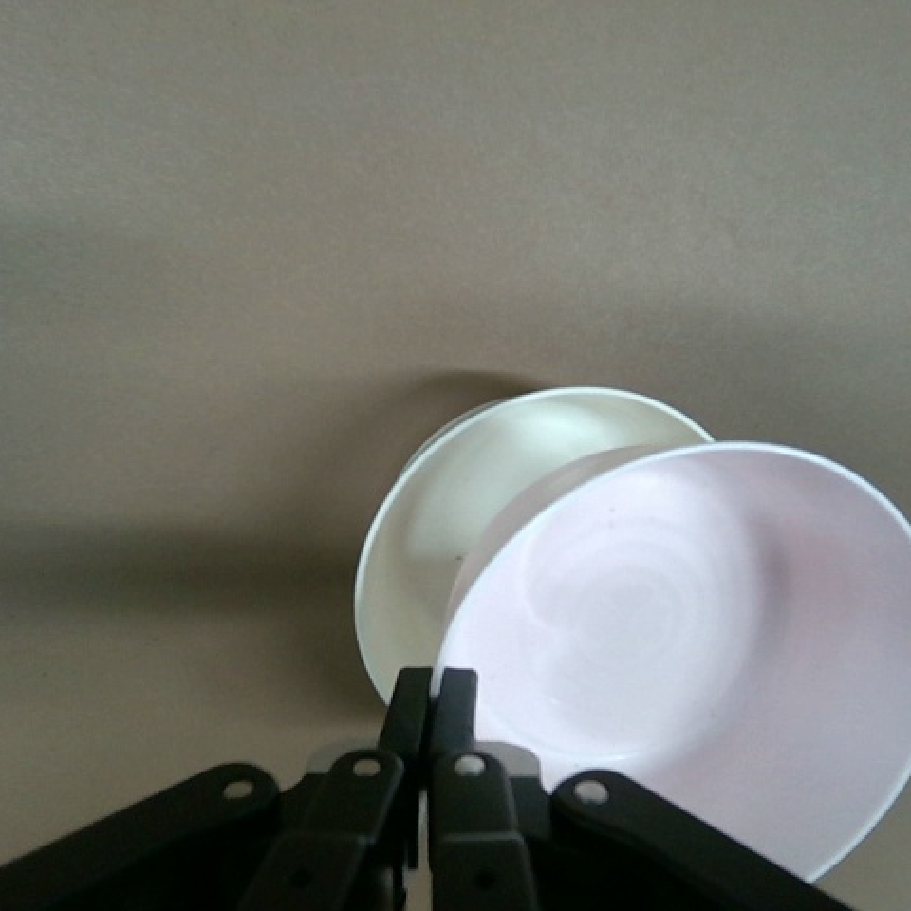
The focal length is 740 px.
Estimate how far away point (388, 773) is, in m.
0.116
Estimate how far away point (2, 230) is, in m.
0.188
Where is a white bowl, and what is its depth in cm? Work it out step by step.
Pixel: (456, 513)
Edges: (354, 612), (628, 393)
Size in the image = sqrt((628 - 354)^2 + (612 - 393)^2) = 351 px
True size: about 10.4 cm
Depth = focal length * true size / size in the image = 740 * 10.4 / 351 = 21.9 cm
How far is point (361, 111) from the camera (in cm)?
19.7
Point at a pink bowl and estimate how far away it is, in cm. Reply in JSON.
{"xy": [714, 634], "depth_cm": 19.9}
